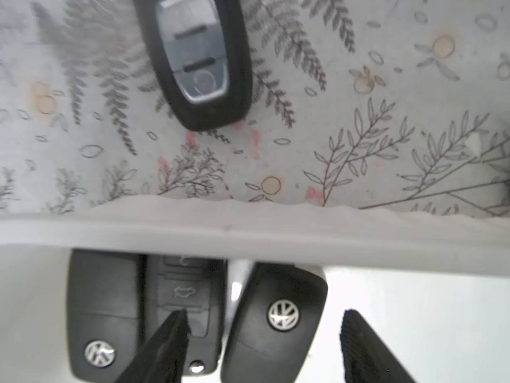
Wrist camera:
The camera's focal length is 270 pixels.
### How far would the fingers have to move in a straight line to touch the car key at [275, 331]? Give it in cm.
I'd put it at 2.0 cm.

